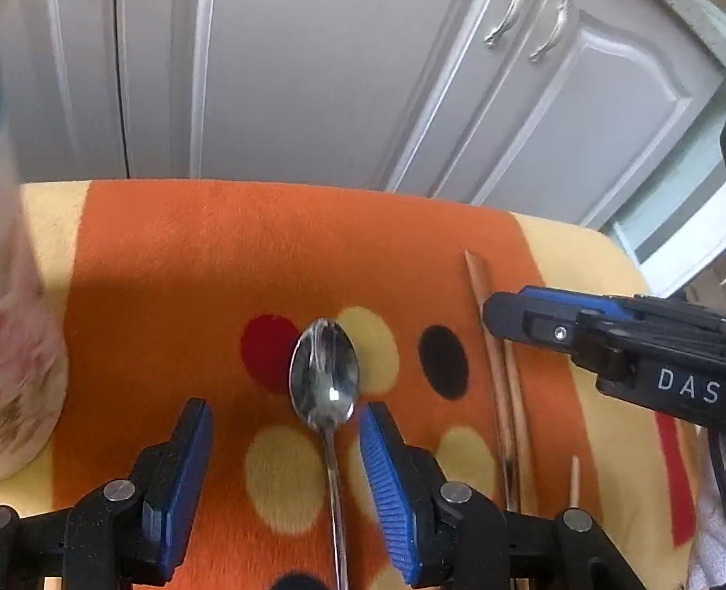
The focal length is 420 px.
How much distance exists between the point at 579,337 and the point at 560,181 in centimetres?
64.3

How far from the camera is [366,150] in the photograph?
55.5 cm

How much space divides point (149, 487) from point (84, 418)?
0.279ft

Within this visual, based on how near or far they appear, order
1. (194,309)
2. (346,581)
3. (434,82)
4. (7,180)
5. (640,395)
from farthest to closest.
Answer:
(434,82) > (194,309) > (346,581) > (640,395) > (7,180)

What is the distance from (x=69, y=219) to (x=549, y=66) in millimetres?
559

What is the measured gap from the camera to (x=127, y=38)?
336mm

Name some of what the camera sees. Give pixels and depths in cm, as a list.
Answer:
- cabinets (346,42): 40.8 cm
- spoon (325,375): 15.9 cm

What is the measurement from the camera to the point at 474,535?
2.68 inches

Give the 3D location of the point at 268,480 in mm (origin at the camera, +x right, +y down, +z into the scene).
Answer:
(-33, 69, 145)

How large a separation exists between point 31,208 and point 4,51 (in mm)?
332

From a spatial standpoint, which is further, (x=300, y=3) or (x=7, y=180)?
(x=300, y=3)

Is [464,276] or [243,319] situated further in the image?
[464,276]

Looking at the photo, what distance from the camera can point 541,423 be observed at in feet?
0.660

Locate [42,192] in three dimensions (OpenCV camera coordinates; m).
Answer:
(-0.165, -0.057, 0.171)

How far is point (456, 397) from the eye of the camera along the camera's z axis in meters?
0.191

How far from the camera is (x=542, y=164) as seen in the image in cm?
63.0

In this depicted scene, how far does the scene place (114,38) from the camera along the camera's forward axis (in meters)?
0.330

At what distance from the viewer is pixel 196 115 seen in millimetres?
449
